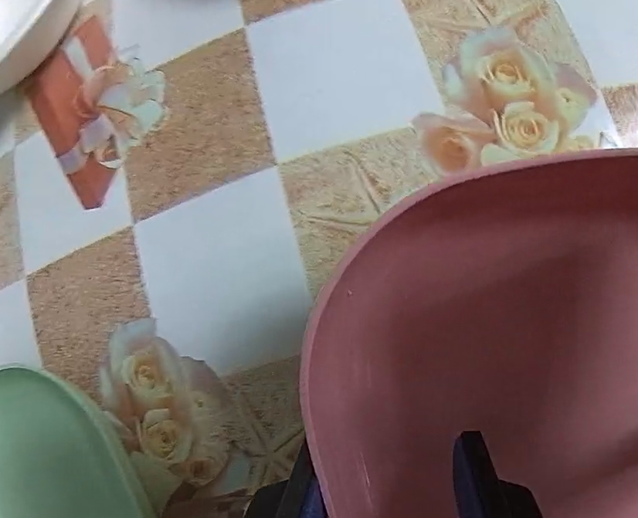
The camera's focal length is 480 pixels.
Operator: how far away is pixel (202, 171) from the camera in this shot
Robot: 0.194 metres
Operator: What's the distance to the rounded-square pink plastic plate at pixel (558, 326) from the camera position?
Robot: 0.121 metres
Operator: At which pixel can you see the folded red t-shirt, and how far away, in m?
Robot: folded red t-shirt not visible
